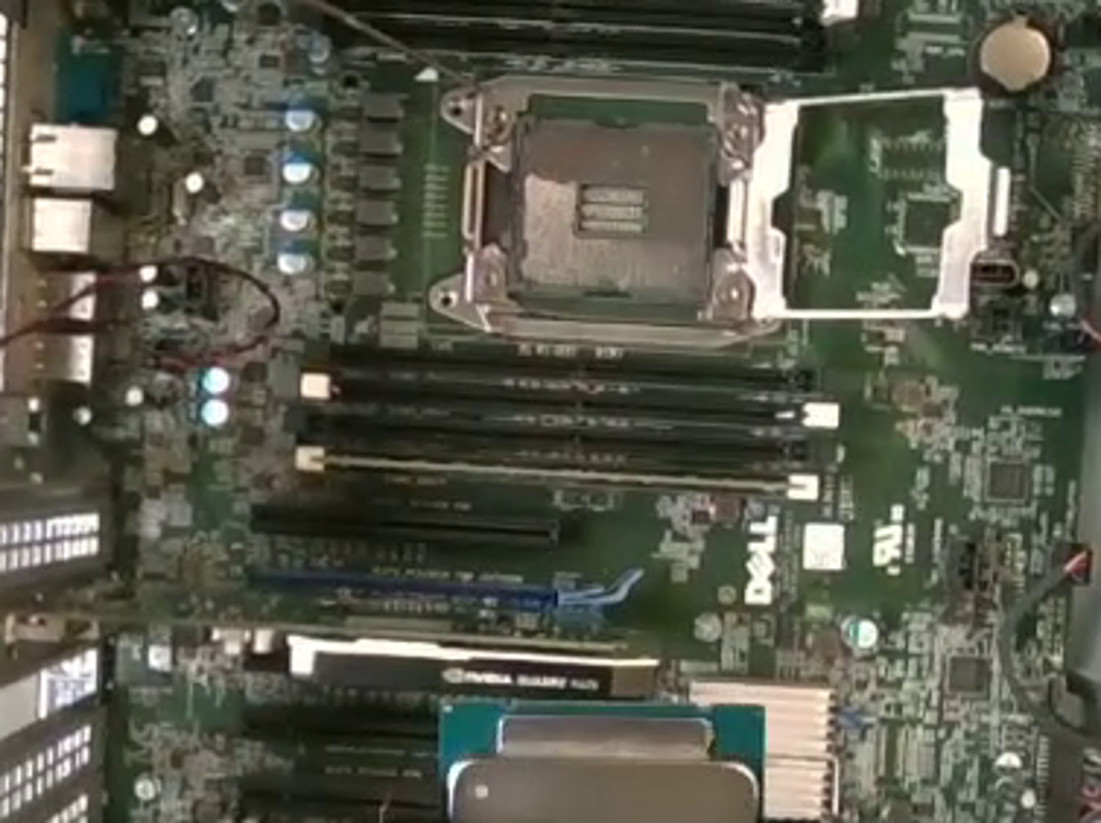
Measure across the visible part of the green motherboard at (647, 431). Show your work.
True size ~ 29.1 cm
Edges: (94, 417), (1078, 442)
Apparent size = sqrt((1078 - 94)**2 + (442 - 417)**2) = 984 px
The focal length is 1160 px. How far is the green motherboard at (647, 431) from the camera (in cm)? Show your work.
Distance from the camera = focal length * true size / apparent size = 1160 * 29.1 / 984 = 34.3 cm
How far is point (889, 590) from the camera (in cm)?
34.3
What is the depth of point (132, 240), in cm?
33.9
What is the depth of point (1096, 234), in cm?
33.6
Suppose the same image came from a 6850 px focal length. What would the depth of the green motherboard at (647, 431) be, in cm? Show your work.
Distance from the camera = focal length * true size / apparent size = 6850 * 29.1 / 984 = 202.6 cm
